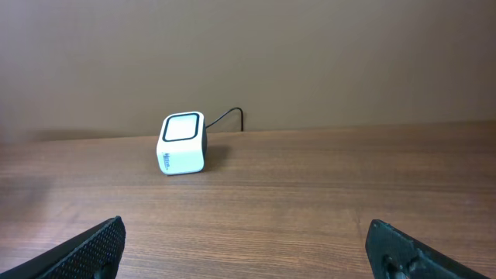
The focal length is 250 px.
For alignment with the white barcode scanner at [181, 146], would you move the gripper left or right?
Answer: left
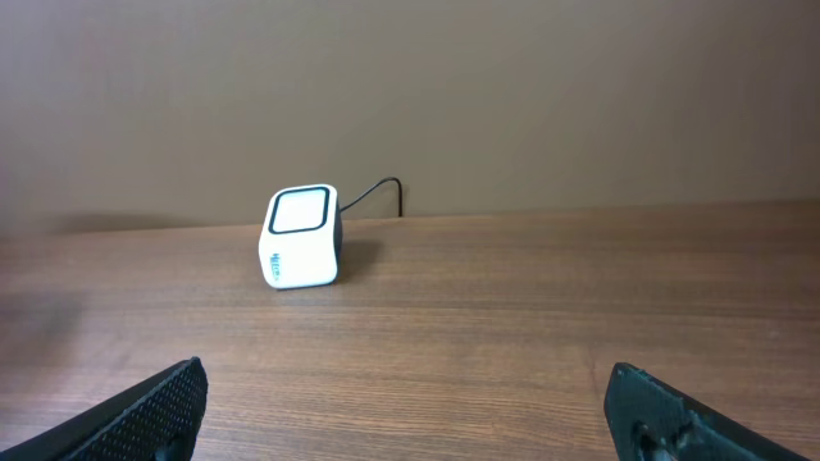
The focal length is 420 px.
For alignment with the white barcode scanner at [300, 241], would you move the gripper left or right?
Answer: left
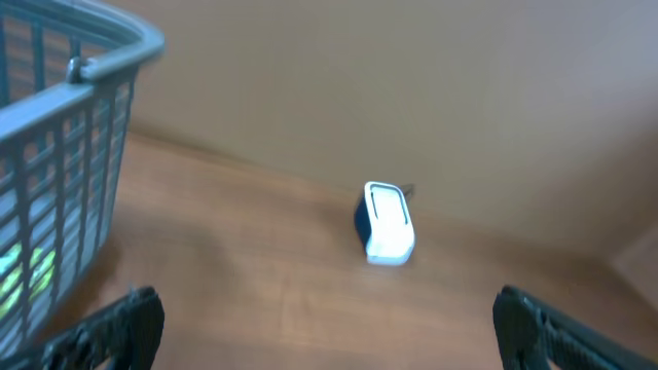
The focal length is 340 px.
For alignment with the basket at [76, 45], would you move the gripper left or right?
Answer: left
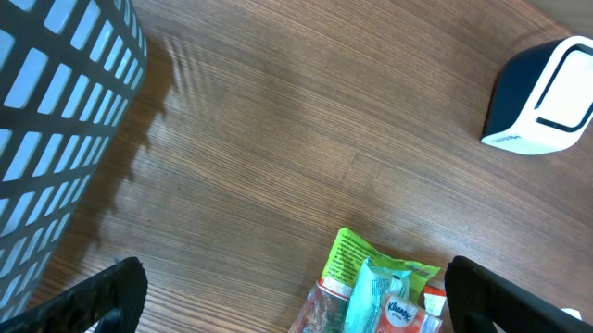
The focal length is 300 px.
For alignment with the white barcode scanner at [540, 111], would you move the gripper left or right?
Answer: right
